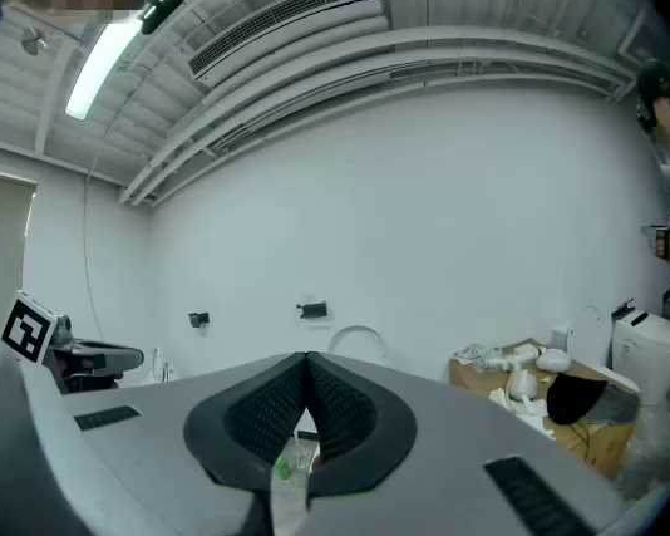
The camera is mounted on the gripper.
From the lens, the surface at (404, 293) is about 108cm away.
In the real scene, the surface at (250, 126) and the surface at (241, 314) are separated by 153cm, point to point.
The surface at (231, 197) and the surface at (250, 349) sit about 127cm from each other.
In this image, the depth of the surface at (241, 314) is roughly 134cm.
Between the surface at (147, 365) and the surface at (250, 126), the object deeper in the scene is the surface at (147, 365).
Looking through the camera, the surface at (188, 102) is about 97cm away.
